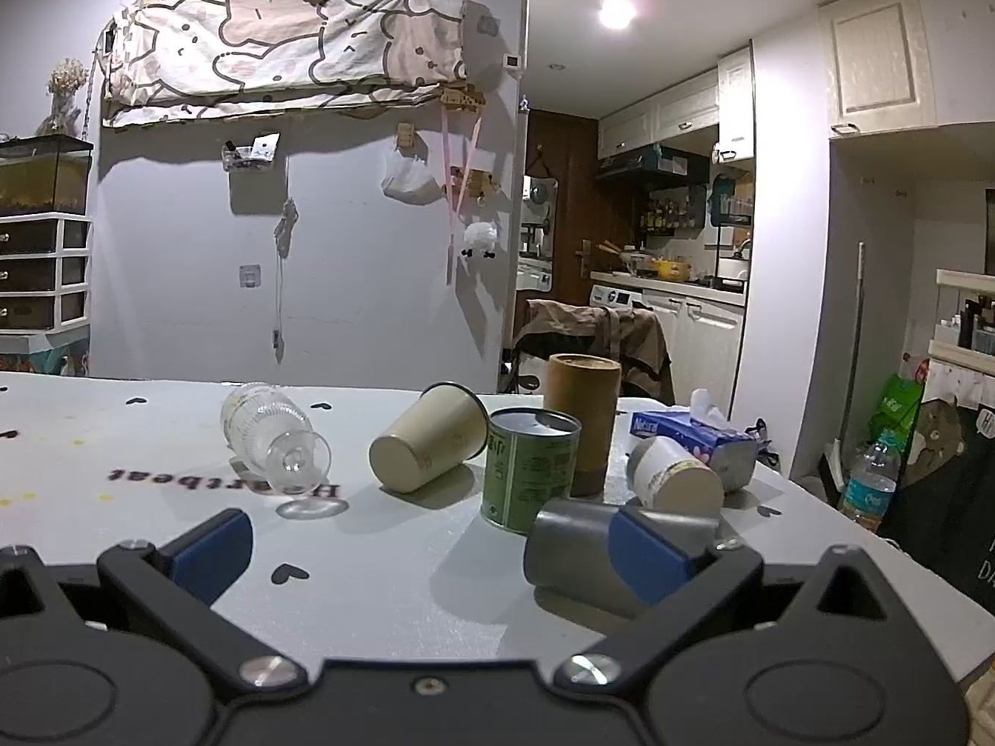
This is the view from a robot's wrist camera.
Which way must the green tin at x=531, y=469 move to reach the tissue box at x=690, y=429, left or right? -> right
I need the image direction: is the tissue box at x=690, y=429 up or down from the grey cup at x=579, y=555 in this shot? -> up
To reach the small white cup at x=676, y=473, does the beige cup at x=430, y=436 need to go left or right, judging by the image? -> right
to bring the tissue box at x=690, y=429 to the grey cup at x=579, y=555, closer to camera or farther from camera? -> closer
